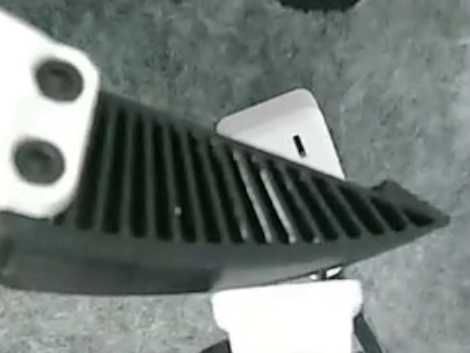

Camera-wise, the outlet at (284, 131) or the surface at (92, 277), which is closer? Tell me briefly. The surface at (92, 277) is closer to the camera.
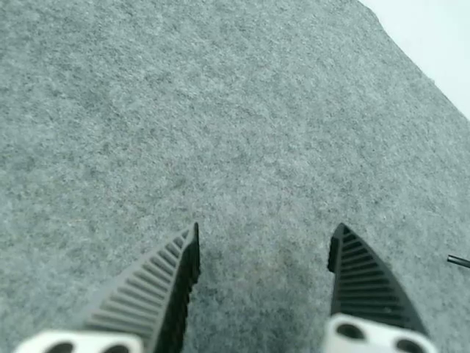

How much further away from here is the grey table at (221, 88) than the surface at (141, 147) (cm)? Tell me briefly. 4.6 centimetres farther.
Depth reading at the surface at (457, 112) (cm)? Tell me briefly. Somewhere near 39.5 centimetres.
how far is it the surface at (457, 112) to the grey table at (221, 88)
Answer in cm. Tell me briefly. They're about 31.8 centimetres apart.
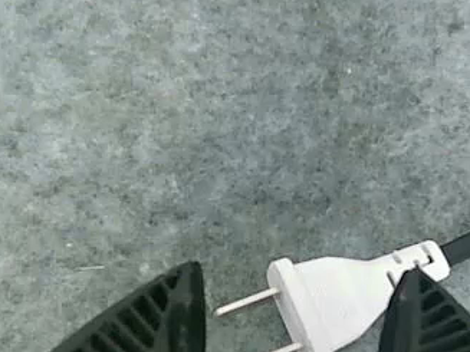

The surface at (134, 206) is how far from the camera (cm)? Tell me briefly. The depth is 15.9 centimetres.
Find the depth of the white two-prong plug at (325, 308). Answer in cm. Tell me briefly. Roughly 14.1 centimetres.
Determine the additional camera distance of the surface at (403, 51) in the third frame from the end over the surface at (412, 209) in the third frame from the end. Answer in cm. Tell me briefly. Roughly 10.6 centimetres.
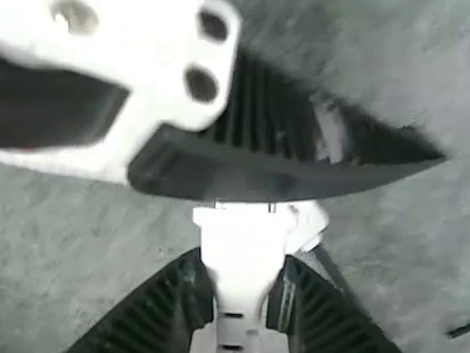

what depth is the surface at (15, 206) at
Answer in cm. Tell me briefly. Its depth is about 23.1 centimetres.
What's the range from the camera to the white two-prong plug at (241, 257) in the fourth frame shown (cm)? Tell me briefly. It's 11.9 centimetres away.
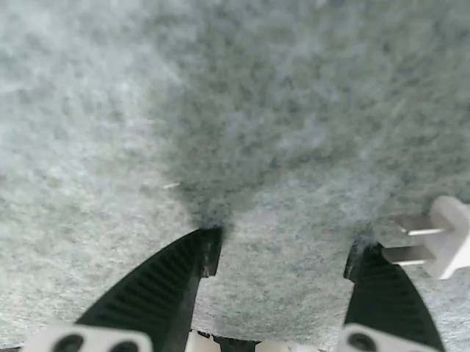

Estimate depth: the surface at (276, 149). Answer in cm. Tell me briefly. Depth: 8.8 centimetres.
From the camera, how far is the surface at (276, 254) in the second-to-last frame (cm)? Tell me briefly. Depth: 11.9 centimetres.
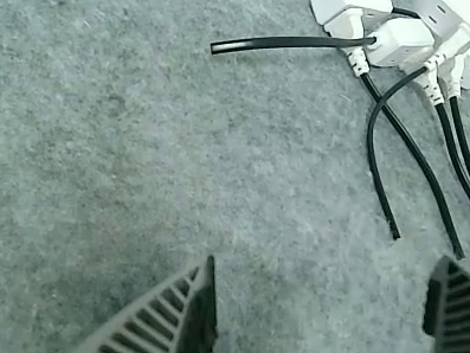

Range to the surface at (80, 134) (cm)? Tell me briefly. About 21.1 centimetres.
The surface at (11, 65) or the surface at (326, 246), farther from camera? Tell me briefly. The surface at (326, 246) lies farther out.
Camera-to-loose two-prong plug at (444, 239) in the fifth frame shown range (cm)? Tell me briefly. Its depth is about 10.8 centimetres.
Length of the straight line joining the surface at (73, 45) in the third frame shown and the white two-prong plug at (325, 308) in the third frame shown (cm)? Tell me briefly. Looks like 9.1 centimetres.
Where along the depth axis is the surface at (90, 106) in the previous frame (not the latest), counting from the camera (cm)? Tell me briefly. Roughly 7.9 centimetres.
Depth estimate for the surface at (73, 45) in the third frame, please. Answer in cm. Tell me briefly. 16.7 centimetres, roughly.
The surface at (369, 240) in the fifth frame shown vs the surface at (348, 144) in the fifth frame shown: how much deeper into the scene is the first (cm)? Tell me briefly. 3.2 centimetres behind.
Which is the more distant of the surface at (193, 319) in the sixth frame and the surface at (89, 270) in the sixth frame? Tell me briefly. Farther: the surface at (89, 270) in the sixth frame
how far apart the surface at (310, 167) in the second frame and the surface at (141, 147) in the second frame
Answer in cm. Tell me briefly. It's about 12.3 centimetres.
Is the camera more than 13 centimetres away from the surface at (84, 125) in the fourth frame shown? no
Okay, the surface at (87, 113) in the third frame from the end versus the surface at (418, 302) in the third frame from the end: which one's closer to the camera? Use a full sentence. The surface at (87, 113) in the third frame from the end is the nearer one.
